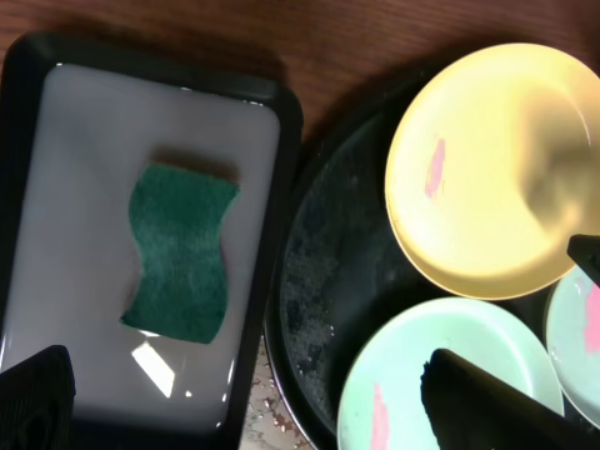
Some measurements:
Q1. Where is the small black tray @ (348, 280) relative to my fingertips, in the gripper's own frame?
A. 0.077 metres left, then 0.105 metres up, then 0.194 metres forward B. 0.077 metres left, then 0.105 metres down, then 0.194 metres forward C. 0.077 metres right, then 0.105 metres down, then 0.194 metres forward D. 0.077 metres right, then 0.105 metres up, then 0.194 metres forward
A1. C

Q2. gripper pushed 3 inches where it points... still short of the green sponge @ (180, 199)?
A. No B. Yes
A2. B

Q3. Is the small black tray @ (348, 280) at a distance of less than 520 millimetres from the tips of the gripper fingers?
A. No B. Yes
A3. B

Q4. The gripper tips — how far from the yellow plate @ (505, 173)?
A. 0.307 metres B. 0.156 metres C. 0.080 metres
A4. A

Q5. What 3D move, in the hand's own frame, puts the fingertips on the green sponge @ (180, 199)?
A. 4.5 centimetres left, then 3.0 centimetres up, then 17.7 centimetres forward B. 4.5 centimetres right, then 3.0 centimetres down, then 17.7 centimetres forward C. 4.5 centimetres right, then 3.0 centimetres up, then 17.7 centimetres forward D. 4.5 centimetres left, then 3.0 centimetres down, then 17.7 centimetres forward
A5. D

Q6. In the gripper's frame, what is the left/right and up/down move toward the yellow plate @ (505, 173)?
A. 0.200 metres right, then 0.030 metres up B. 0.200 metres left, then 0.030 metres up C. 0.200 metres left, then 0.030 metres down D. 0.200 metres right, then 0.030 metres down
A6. D

